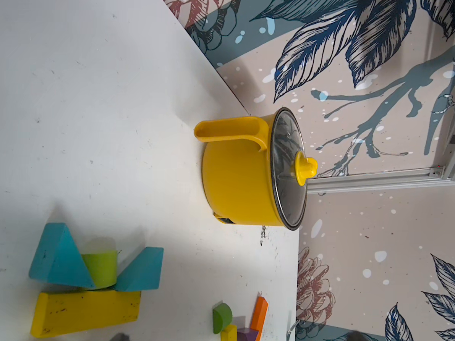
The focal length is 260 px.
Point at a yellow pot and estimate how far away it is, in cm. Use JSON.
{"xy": [256, 168], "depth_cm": 33.7}
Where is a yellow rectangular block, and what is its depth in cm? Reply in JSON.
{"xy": [229, 335], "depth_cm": 41.9}
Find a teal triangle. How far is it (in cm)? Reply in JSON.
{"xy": [58, 265], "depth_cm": 19.1}
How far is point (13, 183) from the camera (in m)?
0.194
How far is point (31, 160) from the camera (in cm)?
20.5
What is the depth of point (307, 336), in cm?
80.1
